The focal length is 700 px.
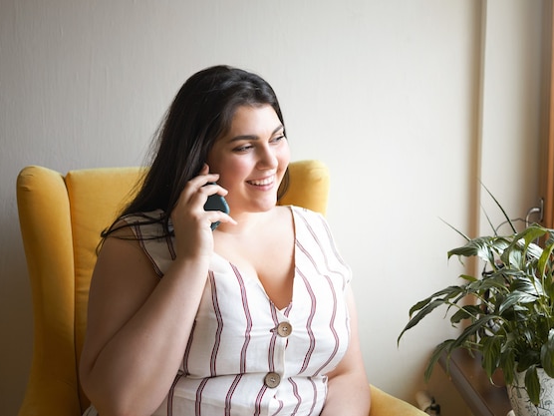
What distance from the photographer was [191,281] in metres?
1.37

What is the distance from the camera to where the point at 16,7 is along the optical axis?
1973 millimetres

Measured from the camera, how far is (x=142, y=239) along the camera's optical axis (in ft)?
4.82

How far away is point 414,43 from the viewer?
2.04 metres

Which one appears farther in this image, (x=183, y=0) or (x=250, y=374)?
(x=183, y=0)

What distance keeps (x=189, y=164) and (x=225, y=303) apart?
0.30 meters

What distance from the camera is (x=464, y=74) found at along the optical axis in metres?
2.06

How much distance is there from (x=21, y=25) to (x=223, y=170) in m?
0.89

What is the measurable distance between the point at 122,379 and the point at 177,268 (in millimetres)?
233

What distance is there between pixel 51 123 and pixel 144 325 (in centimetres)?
92

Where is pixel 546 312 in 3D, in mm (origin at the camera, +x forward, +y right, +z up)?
(1334, 520, -202)

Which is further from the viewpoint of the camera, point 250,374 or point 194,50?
point 194,50

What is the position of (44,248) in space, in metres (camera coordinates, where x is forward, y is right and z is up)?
(1.75, -0.58, -0.10)

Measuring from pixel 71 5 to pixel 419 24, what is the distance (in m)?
1.00

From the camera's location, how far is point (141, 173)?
1892 mm

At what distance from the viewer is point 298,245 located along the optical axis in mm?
1625

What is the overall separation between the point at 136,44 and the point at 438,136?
93 cm

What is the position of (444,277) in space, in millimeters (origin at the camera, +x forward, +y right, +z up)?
(2171, 526, -218)

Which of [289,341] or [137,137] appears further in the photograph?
[137,137]

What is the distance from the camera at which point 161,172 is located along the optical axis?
152cm

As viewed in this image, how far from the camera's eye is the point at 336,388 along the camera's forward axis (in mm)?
1595
